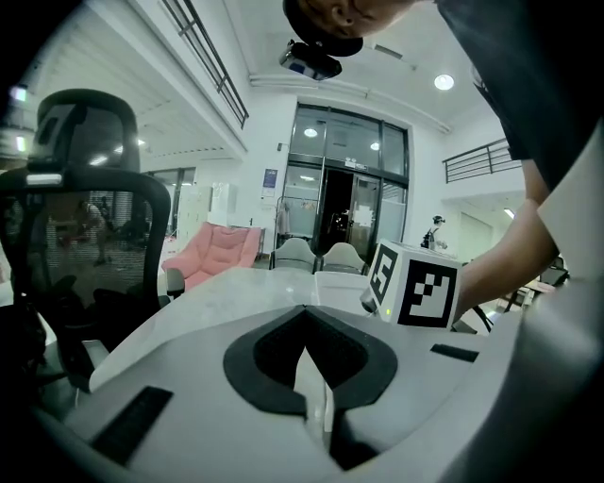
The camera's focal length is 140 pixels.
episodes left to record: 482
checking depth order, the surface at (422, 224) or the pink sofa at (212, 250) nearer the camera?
pink sofa at (212, 250)
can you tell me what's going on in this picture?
a gripper camera looks across a white table in a bright room with a mesh office chair, a pink armchair and tall glass doors, while someone leans in from the right by a cube with black and white markers.
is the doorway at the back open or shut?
partly open
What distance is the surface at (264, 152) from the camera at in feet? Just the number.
11.1
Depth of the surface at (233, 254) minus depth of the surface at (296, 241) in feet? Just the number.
-1.8
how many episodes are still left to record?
482 episodes
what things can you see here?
office chair, pink armchair, table, marker cube, glass doors, a person
